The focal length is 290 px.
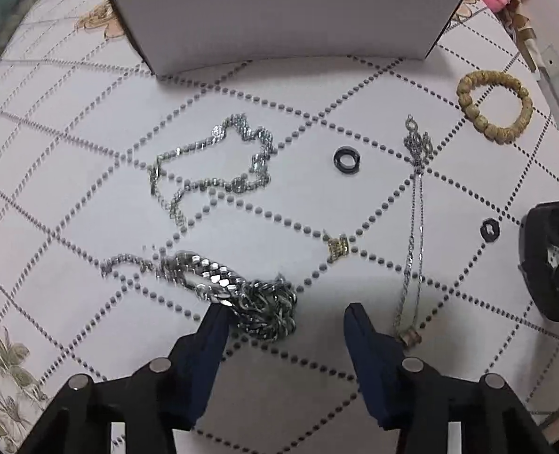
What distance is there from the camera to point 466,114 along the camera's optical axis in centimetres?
14.8

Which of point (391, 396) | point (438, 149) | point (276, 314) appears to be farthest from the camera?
point (438, 149)

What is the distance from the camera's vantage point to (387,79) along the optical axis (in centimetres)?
15.2

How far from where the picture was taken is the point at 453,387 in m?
0.065

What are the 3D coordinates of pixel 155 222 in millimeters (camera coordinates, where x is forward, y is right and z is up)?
(135, -62, 2)

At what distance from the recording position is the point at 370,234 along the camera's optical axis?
13.4 centimetres

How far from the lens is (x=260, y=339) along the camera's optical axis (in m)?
0.124

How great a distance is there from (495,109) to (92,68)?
0.295 m

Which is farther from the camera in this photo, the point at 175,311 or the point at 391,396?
the point at 175,311

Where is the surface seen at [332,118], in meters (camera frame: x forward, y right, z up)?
(0.146, 0.028, 0.058)

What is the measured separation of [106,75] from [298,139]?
0.146 meters

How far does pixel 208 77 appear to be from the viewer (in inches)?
5.98

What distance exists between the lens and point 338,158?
0.140 m

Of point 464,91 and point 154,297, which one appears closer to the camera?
point 154,297

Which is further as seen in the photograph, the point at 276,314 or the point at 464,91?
the point at 464,91

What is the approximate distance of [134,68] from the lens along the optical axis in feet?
0.509

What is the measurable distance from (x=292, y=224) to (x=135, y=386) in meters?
0.096

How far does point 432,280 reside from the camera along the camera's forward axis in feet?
0.425

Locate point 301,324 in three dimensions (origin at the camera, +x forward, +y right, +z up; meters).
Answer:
(0.126, 0.010, -0.044)

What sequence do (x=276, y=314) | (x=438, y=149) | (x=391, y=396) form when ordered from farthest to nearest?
(x=438, y=149) > (x=276, y=314) > (x=391, y=396)

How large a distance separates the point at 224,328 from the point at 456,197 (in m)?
0.136

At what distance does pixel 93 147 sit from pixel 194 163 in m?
0.071

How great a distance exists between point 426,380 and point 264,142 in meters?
0.126
